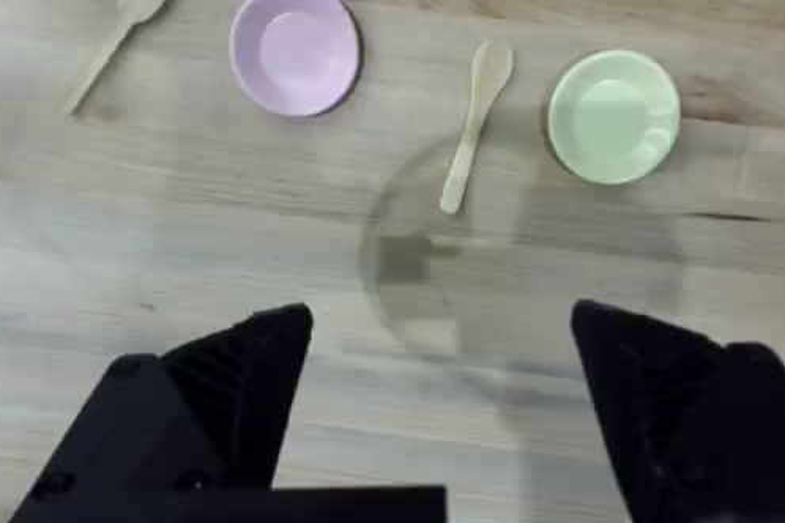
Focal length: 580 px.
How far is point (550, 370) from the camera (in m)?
0.392
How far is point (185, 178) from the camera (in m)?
0.376
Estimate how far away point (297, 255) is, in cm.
38.3
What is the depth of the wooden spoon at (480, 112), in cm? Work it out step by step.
Physical size: about 10.9 cm
Edges: (455, 213), (498, 41)
Size in pixels = sqrt((498 - 455)^2 + (213 - 41)^2) = 177 px
Distance from the camera = focal length * physical size / size in pixels = 580 * 10.9 / 177 = 35.7 cm
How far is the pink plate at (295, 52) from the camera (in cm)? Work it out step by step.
Physical size: about 8.0 cm
Edges: (230, 59), (361, 59)
Size in pixels = 361 - 230 = 131 px
Distance from the camera = focal length * physical size / size in pixels = 580 * 8.0 / 131 = 35.4 cm
